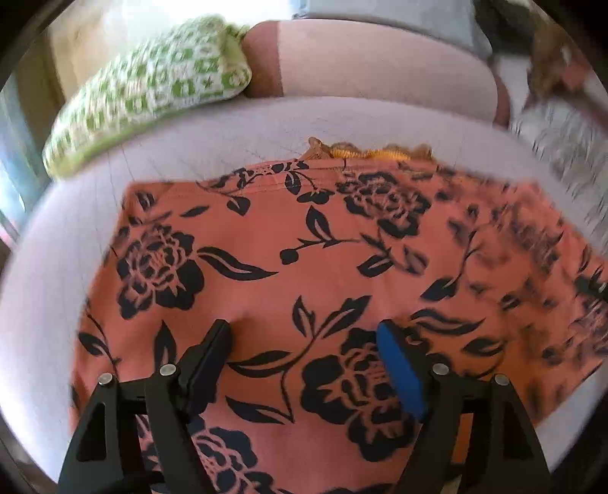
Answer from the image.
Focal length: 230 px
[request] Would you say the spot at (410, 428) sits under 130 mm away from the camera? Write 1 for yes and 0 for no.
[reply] 1
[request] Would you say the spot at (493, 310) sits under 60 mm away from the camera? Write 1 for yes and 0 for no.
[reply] 0
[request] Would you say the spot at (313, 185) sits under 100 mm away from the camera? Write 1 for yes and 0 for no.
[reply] 0
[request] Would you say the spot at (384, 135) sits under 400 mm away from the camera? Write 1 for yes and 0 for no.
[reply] 1
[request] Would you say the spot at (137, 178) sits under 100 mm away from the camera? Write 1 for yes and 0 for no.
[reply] 0
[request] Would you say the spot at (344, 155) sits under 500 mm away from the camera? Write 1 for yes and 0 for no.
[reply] 1
